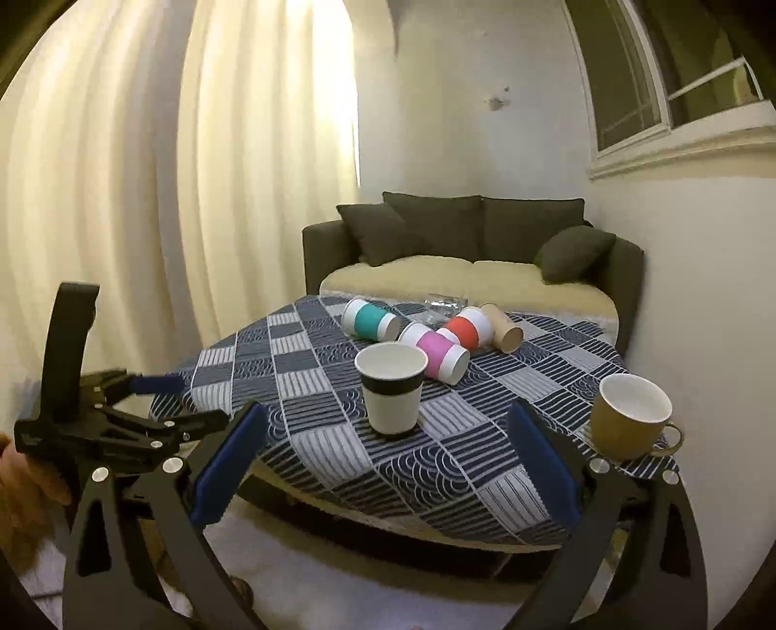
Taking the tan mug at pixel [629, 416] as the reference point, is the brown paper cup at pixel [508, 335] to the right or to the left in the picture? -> left
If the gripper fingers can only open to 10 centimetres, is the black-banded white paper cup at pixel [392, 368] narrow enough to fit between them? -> yes
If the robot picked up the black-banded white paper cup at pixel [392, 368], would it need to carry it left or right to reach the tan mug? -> right
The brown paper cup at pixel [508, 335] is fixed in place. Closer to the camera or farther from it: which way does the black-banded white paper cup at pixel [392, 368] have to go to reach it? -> farther
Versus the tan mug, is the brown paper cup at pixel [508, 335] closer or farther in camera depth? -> farther
